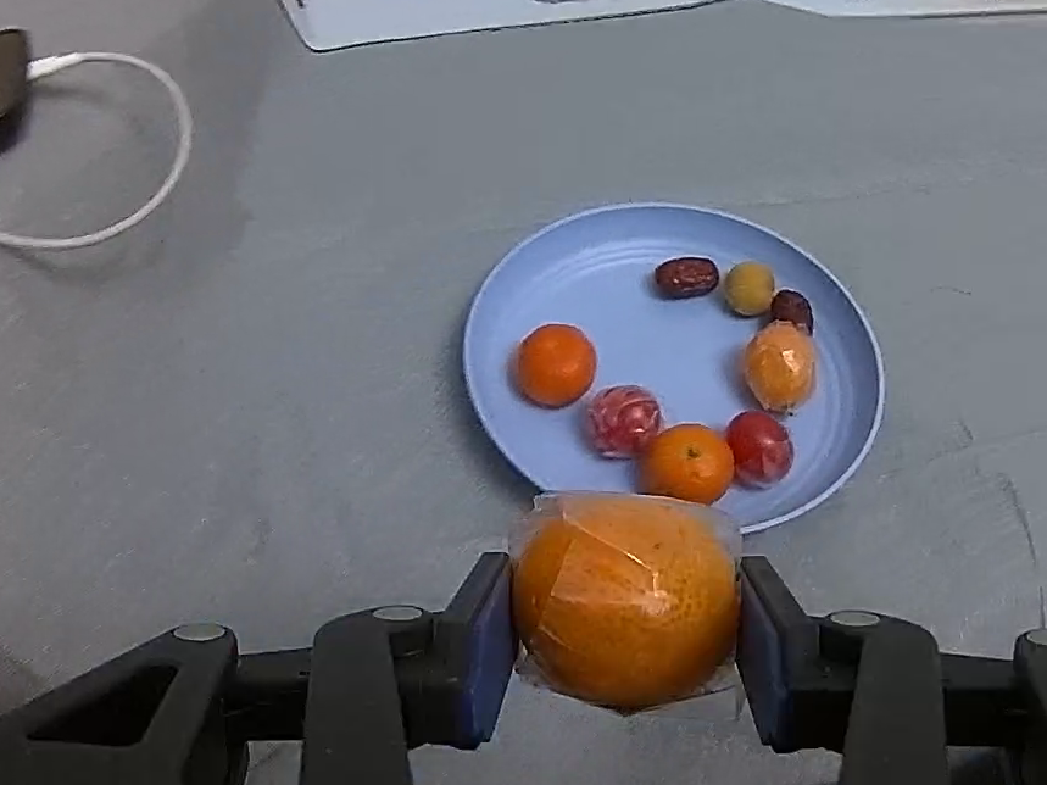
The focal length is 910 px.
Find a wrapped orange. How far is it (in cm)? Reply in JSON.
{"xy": [622, 599], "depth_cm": 12.1}
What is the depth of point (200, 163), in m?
0.41
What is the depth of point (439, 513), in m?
0.38
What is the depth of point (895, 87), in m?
0.62
